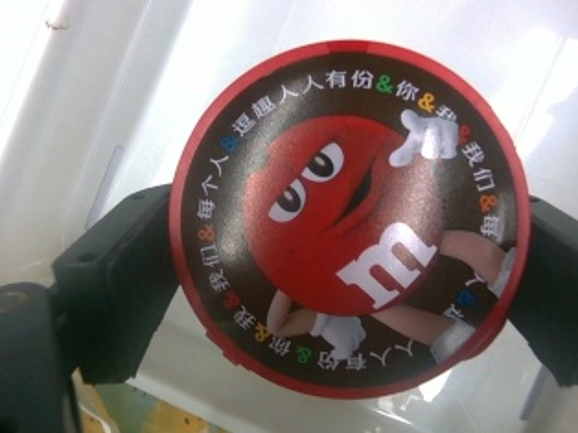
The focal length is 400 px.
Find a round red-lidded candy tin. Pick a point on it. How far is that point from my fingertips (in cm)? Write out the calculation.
Where the fingertips would meet: pixel (337, 228), depth ≈ 11.2 cm
Round red-lidded candy tin: pixel (348, 210), depth ≈ 7.2 cm
Forward = object depth − fingertip depth = 7.2 − 11.2 = -4.0 cm
Right of the fingertips ≈ -0.2 cm
Down from the fingertips ≈ -0.4 cm
Distance = √(forward² + right² + down²) = √((-4.0)² + (-0.2)² + (-0.4)²) = 4.0 cm
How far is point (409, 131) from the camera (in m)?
0.070
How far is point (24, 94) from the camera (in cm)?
11.6
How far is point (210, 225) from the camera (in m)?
0.074
